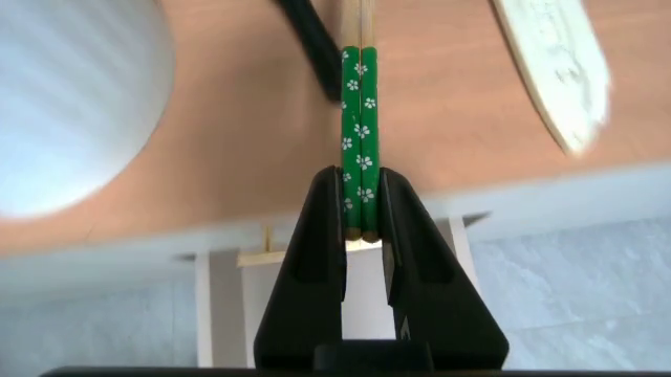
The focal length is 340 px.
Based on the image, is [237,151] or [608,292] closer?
[237,151]

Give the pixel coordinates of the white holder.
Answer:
(63, 94)

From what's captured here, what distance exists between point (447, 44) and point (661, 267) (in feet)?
3.240

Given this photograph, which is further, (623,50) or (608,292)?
(608,292)

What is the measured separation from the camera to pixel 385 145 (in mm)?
205

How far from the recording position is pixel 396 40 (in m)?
0.226

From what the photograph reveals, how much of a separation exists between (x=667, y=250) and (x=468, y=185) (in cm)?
99.0

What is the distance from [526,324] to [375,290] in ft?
1.628

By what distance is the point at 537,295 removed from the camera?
0.838m

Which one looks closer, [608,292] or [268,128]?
[268,128]

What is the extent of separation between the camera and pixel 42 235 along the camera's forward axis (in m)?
0.204

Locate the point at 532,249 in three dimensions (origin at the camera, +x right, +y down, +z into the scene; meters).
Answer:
(0.514, 0.161, 0.879)

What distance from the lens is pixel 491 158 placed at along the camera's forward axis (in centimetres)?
20.3

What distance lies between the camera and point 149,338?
0.923m

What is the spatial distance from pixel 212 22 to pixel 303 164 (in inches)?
4.89

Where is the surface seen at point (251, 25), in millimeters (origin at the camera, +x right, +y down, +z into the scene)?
(-56, -111, 234)

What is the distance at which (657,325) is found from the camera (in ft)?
2.551

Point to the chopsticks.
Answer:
(356,115)

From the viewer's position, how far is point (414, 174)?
7.95 inches
